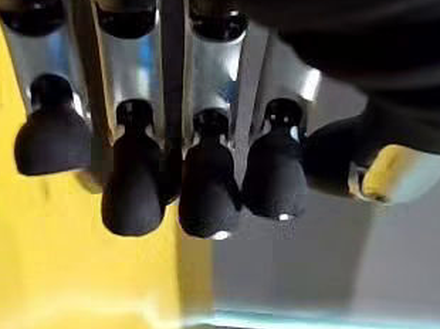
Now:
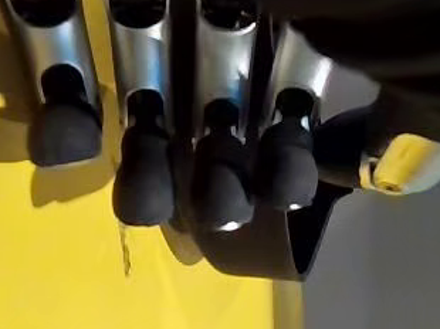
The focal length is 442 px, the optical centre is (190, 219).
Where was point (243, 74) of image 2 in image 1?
moved
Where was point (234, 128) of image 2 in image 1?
moved
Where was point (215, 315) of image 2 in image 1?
hidden
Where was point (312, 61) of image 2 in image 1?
on the gripper
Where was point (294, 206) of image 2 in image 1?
on the gripper
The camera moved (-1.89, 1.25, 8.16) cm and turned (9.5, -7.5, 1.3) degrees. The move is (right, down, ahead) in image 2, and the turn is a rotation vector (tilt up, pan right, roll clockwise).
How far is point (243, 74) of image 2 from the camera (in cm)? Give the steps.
Same point in image 1: it moved, so can't triangulate
Estimated depth: about 10.5 cm
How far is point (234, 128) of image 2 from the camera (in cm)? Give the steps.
Same point in image 1: it moved, so can't triangulate
Estimated depth: about 11.1 cm
